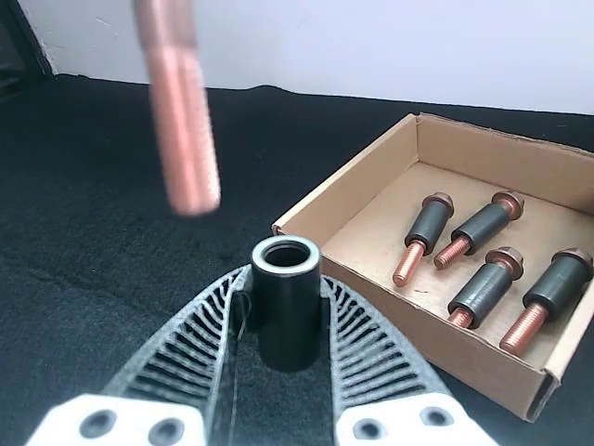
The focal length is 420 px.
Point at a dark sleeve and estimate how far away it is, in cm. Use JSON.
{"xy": [286, 308], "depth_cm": 11.4}
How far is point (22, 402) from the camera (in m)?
0.228
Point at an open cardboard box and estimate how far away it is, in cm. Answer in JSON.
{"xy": [343, 186], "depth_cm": 27.3}
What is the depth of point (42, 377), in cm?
23.8
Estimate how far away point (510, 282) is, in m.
0.221
